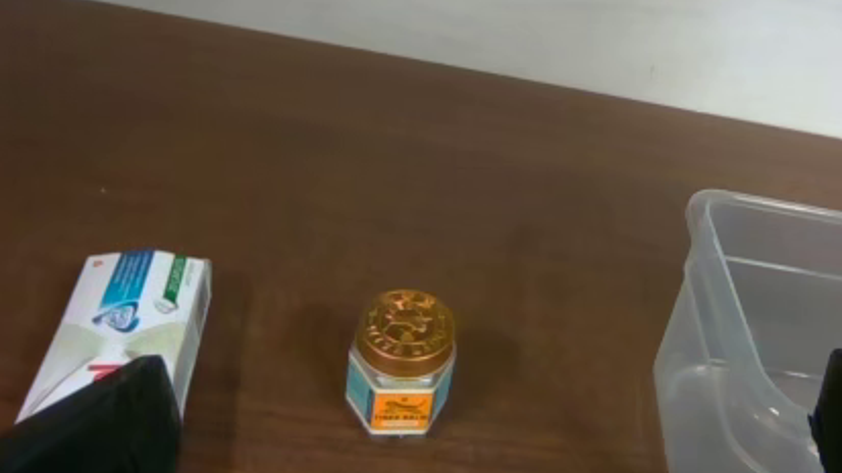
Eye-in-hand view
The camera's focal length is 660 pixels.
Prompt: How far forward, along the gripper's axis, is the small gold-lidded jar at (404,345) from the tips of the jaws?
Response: ~0.126 metres

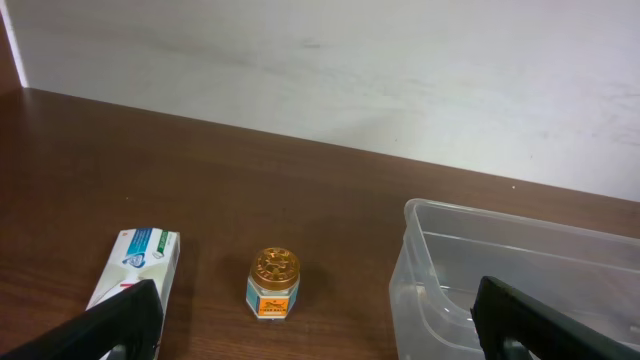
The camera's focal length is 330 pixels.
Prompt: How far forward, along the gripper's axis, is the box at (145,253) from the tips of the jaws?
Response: ~0.147 metres

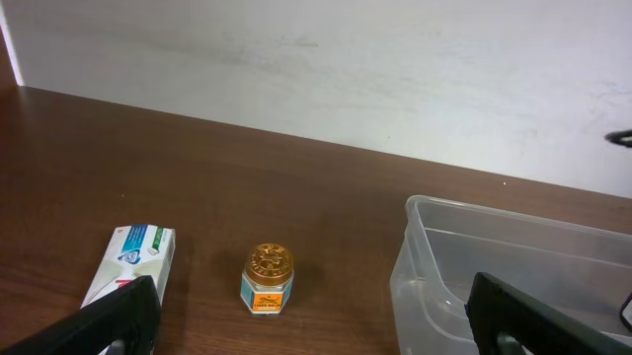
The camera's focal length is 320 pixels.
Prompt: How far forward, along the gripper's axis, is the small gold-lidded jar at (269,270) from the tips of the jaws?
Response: ~0.126 metres

